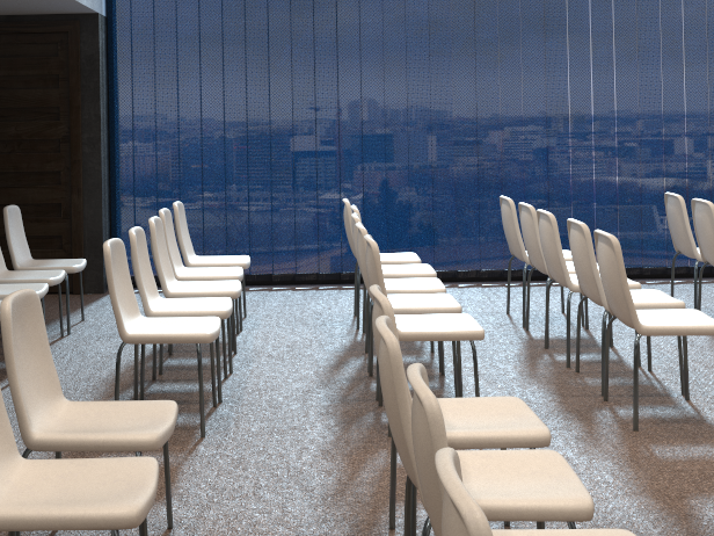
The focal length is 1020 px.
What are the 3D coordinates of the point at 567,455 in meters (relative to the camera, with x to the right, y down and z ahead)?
(0.90, 0.79, 4.63)

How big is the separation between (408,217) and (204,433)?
4.62 meters

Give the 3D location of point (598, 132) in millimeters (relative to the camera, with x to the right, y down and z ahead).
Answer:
(2140, -1203, 9113)

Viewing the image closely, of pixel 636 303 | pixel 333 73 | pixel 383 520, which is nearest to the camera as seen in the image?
pixel 383 520

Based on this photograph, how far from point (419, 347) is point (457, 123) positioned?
116 inches

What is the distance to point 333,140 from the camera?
29.6ft

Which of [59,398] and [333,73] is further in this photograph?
[333,73]

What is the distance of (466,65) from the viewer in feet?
29.5

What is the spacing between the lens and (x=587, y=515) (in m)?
2.76

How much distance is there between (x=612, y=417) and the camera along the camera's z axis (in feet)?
17.1

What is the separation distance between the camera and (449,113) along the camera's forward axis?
9.06m

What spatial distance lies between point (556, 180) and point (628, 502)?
539cm

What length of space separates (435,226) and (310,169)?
1.22m

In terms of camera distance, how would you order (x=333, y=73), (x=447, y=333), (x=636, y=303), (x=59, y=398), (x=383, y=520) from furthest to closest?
1. (x=333, y=73)
2. (x=636, y=303)
3. (x=447, y=333)
4. (x=383, y=520)
5. (x=59, y=398)

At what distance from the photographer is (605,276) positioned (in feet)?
16.7

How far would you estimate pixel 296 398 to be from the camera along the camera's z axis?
18.2ft

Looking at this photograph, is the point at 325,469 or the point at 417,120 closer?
the point at 325,469

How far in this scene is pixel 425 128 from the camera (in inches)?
357

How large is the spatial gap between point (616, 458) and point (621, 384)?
127cm

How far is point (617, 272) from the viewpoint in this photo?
499 centimetres

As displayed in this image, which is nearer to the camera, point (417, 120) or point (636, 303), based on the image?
point (636, 303)

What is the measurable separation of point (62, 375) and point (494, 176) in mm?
4528

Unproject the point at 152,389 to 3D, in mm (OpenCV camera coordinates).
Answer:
(-1137, 665, 5730)
